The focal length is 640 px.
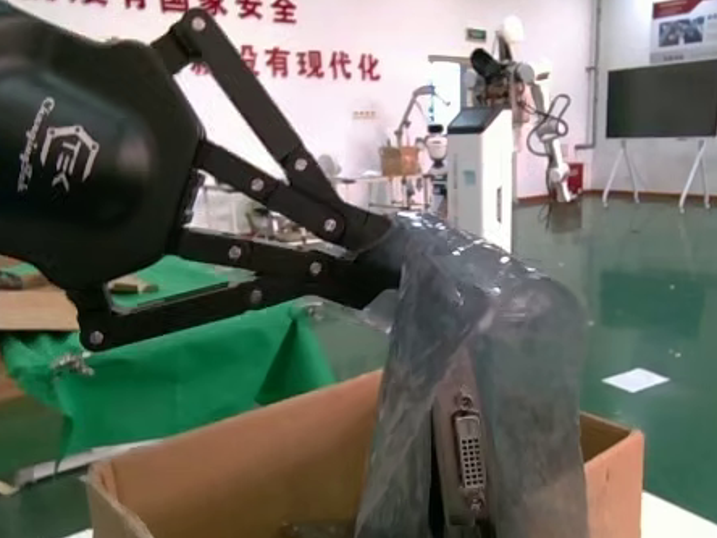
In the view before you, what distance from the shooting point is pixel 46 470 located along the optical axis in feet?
7.60

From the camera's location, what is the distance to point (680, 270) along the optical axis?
174.00 inches

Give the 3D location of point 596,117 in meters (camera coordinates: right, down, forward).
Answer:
(2.791, -1.781, 7.283)

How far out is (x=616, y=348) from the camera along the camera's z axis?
308.5 centimetres

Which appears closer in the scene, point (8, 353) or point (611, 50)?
point (8, 353)

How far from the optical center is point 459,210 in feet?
10.70

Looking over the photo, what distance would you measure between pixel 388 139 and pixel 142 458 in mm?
6453

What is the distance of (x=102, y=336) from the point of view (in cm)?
21.4

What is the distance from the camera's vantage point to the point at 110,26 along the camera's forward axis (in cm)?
581.1

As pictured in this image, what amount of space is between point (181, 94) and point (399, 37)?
6808 millimetres

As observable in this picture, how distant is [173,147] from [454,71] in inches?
275.83

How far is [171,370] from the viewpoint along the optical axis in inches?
51.77

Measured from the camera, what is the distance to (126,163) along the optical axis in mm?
202

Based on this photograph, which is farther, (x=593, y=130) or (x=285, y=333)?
(x=593, y=130)

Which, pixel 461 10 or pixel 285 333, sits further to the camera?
pixel 461 10

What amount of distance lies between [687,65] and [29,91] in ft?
22.41

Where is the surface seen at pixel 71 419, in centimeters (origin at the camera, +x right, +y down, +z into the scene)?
(-52.1, 27.6, 119.4)
